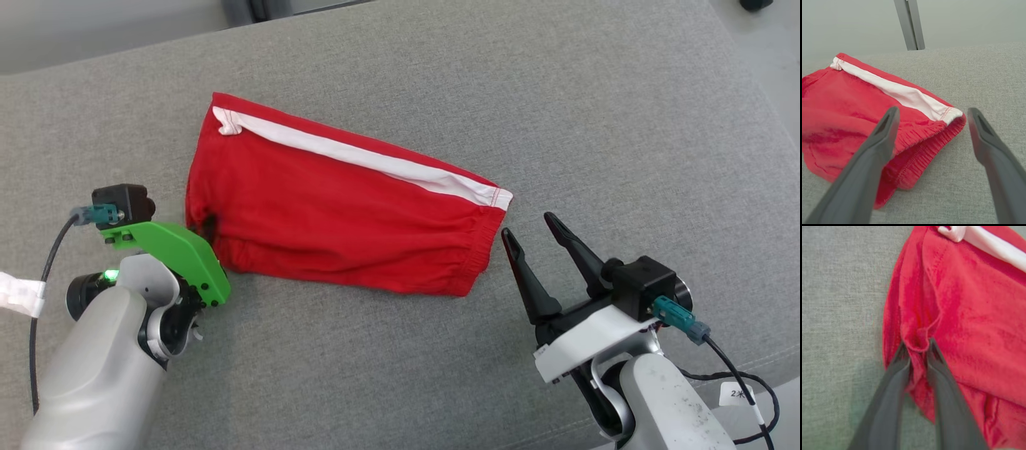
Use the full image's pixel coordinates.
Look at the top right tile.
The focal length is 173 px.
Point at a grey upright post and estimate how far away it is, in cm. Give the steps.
Pixel: (908, 10)
Opposite edges: (897, 12), (917, 8)
Size in the image = √((917 - 897)² + (12 - 8)²) = 20 px
Actual size ≈ 7.8 cm
Depth = focal length × actual size / size in the image = 173 × 7.8 / 20 = 67.5 cm
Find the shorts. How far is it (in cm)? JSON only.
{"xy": [850, 112], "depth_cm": 23.1}
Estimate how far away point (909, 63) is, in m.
0.342
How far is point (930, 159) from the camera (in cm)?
16.7
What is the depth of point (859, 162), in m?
0.068
